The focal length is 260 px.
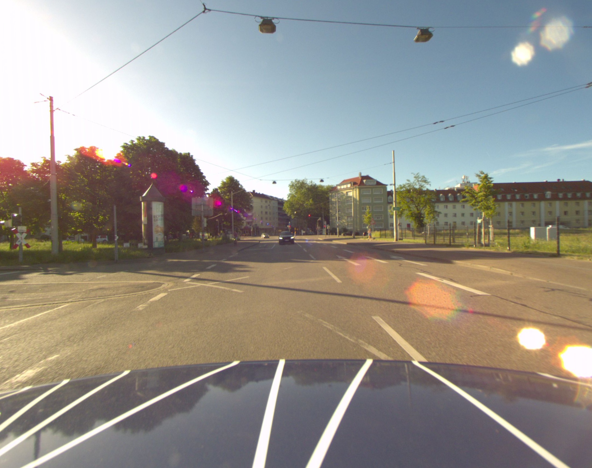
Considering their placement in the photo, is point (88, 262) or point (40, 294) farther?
point (88, 262)

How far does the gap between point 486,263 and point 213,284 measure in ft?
36.8

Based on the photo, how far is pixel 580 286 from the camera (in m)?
7.61

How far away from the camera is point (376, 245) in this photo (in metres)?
26.3

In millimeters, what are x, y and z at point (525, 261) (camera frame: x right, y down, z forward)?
(9994, 1190, 11927)

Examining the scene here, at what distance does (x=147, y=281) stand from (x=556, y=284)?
13.0m

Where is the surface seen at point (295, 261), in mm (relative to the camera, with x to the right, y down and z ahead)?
(-110, 1457, 13943)

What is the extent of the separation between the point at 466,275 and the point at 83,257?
20.9 meters

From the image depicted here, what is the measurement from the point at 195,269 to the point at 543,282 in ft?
41.5

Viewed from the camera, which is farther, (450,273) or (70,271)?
(70,271)

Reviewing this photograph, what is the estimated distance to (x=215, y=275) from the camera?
10009 mm

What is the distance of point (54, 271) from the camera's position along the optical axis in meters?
12.9

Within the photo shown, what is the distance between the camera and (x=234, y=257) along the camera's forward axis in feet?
58.1

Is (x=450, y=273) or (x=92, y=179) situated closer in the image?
(x=450, y=273)

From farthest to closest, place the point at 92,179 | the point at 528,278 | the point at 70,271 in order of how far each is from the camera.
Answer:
1. the point at 92,179
2. the point at 70,271
3. the point at 528,278

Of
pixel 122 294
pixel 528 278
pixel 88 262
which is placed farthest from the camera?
pixel 88 262

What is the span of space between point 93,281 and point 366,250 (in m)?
18.2

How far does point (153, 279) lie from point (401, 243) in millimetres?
23652

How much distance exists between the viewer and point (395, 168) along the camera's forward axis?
29411mm

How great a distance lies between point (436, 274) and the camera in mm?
9917

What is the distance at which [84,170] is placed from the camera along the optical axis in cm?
2767

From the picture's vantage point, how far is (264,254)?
18.9m

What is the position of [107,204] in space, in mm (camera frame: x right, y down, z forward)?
(-22160, -3493, 29089)
